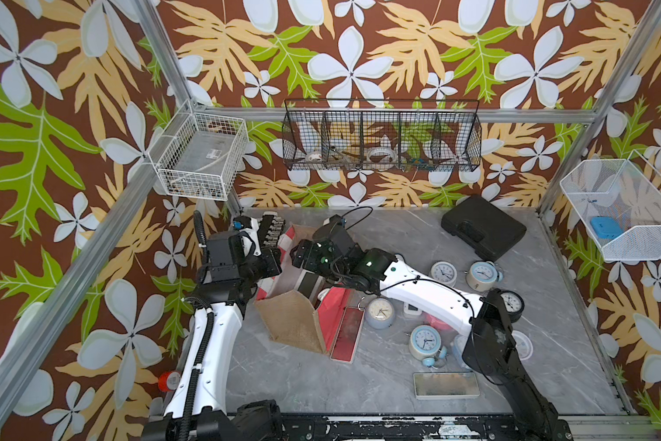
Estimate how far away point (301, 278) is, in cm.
97.8
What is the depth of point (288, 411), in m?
0.801
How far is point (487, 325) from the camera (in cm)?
51.3
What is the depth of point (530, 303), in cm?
98.3
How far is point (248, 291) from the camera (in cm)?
60.0
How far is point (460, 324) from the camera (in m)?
0.527
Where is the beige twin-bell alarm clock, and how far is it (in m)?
(486, 273), 1.000 m
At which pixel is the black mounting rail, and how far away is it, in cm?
(497, 434), 75.6 cm
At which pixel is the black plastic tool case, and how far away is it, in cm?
(490, 230), 109.1 cm
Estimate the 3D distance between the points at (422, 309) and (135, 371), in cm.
67.4
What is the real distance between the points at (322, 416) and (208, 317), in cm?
43.7
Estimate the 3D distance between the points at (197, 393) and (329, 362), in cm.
47.6
